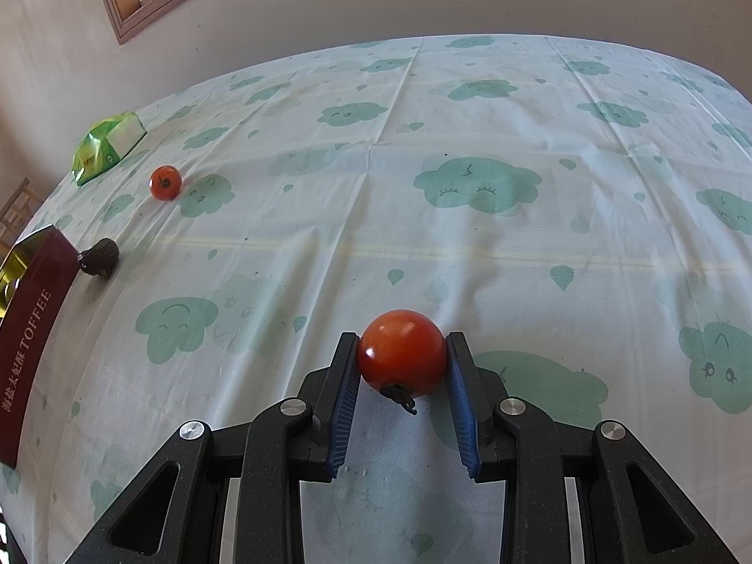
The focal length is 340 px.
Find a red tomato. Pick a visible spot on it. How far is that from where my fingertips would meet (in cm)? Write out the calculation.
Where the fingertips would meet: pixel (402, 348), depth ≈ 12.9 cm
Red tomato: pixel (403, 352), depth ≈ 10.6 cm
Forward = object depth − fingertip depth = 10.6 − 12.9 = -2.3 cm
Right of the fingertips ≈ 0.0 cm
Down from the fingertips ≈ -0.5 cm
Total distance = √(forward² + right² + down²) = √((-2.3)² + 0.0² + (-0.5)²) = 2.4 cm
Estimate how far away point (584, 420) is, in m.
0.100
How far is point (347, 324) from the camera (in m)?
0.146
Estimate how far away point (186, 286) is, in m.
0.179
